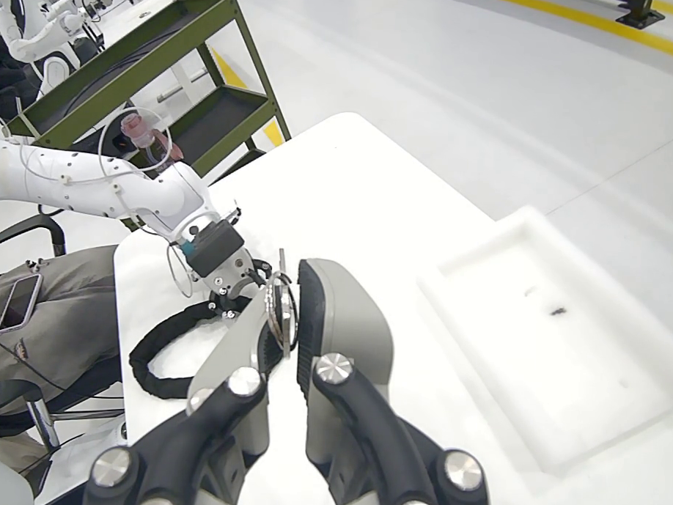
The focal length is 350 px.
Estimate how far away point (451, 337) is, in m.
0.415
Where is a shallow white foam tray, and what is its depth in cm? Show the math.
Location: (572, 357)
Endpoints: (493, 227), (632, 429)
Size in the image = sqrt((632 - 493)^2 + (429 - 227)^2) = 245 px
Real size: about 24.9 cm
Distance from the camera = focal length * real size / size in the image = 350 * 24.9 / 245 = 35.6 cm
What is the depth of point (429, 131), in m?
1.544
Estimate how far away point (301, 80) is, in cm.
216.2
